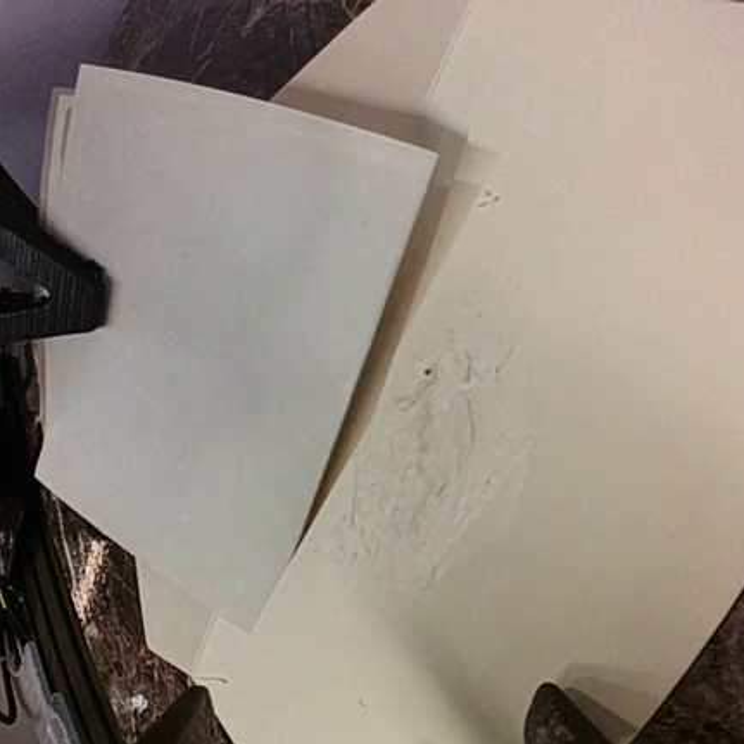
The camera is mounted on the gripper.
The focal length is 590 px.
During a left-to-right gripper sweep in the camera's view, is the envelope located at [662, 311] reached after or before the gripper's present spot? After.
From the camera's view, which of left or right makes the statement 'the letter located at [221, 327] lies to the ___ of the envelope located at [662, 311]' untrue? Right.
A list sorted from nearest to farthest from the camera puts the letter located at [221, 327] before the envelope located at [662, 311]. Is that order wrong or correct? Wrong.
